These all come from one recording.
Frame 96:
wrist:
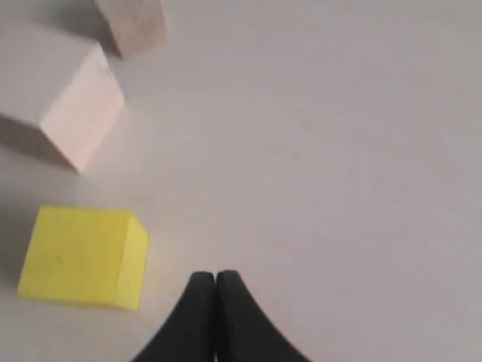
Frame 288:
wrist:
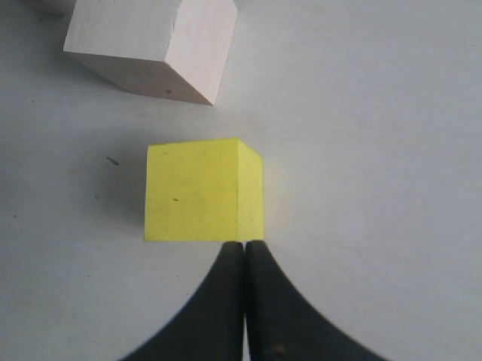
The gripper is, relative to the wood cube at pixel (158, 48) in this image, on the right.
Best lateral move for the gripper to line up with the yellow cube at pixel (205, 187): left.
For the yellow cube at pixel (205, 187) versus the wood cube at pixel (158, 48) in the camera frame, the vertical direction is down.
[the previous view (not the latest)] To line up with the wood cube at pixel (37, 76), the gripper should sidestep left.
